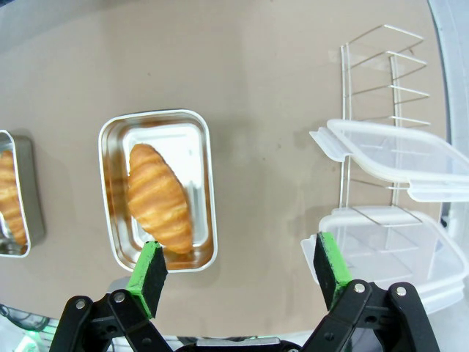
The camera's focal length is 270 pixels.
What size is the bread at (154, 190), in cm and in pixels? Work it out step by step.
Physical span ≈ 13.5 cm
Edge pixels: (143, 143), (169, 249)
Span in pixels = √((169 - 143)² + (249 - 143)²) = 109 px
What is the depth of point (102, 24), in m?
0.301
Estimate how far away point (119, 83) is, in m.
0.315
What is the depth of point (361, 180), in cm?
34.9
